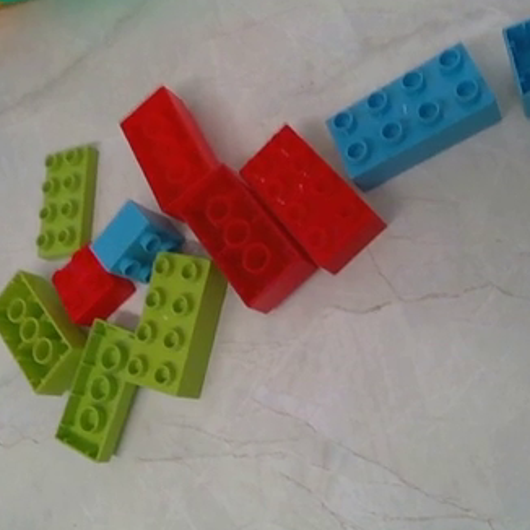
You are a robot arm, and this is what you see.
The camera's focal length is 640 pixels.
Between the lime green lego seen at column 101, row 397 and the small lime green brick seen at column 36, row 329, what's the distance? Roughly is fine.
About 2 inches
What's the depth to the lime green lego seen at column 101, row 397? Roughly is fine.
About 13 inches
